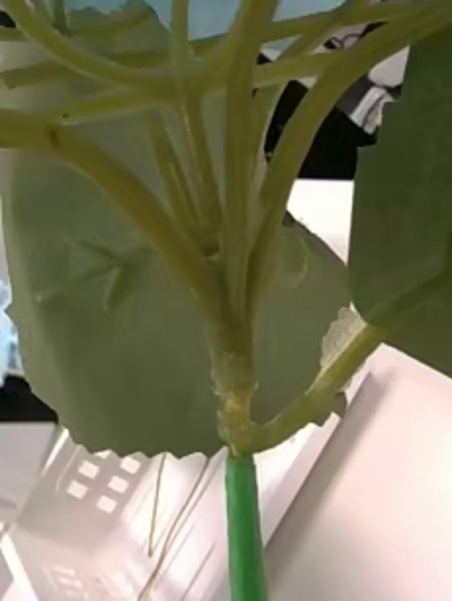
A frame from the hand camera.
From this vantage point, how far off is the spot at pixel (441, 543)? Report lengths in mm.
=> Close to 534 mm.
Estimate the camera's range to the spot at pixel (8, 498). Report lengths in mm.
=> Around 2381 mm.
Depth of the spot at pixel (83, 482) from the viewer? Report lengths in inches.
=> The camera is 32.8 in from the spot at pixel (83, 482).
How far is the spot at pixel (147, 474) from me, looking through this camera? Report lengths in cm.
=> Its depth is about 85.2 cm.
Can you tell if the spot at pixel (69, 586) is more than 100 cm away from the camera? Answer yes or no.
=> No
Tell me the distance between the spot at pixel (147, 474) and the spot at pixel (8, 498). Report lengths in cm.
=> Looks like 169.1 cm.
